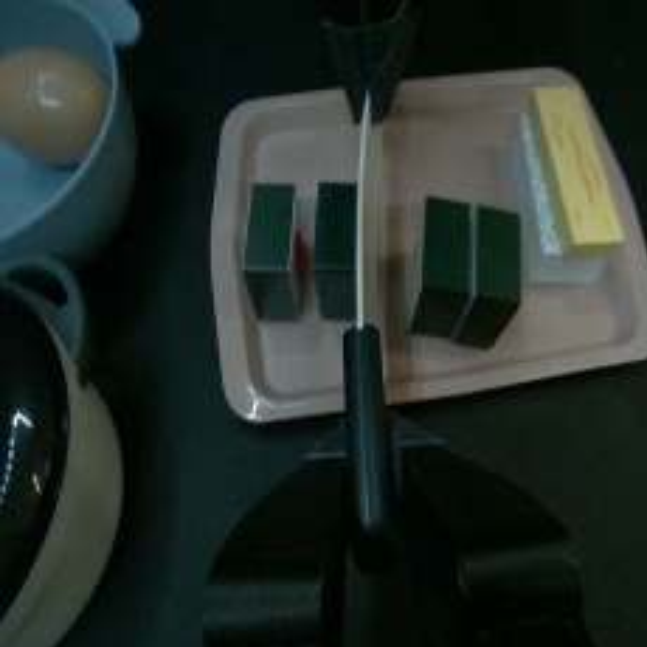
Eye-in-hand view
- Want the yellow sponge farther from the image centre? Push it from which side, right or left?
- Left.
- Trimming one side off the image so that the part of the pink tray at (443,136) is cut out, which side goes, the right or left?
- Right.
